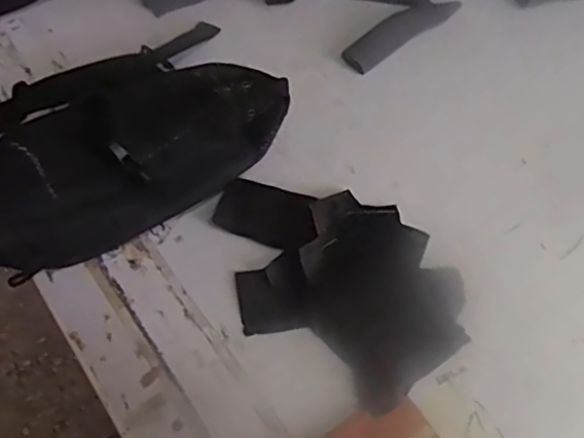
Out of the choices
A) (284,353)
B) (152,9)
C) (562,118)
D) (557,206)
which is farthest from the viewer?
(152,9)

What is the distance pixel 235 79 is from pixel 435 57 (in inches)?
8.74

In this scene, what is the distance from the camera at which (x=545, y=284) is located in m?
0.503

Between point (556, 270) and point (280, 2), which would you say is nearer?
point (556, 270)

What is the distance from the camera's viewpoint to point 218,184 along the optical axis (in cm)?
51.4

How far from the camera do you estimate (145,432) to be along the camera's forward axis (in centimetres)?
43.8

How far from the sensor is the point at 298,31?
636mm

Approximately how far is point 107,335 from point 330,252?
18.7 centimetres

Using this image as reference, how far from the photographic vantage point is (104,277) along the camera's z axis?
503 mm

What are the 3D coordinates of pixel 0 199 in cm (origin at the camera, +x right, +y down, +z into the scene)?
(-21.4, -1.3, 45.8)

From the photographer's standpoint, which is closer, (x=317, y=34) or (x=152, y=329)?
(x=152, y=329)

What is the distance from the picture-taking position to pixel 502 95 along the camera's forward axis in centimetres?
61.3

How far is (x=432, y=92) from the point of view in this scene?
60.4 centimetres

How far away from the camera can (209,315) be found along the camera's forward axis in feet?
1.599

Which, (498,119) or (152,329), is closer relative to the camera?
(152,329)

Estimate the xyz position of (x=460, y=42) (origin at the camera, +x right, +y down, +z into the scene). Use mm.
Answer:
(173, -180, 644)

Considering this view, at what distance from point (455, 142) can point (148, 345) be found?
0.331 metres

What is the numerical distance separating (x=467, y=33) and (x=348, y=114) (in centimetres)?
17.3

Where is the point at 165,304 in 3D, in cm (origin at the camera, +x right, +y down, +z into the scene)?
(-10.1, 6.8, 48.7)

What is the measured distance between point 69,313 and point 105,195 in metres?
0.099

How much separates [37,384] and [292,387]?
0.923 m

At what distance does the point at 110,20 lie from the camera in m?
0.651

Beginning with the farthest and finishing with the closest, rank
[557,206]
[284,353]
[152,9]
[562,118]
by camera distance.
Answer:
[152,9], [562,118], [557,206], [284,353]
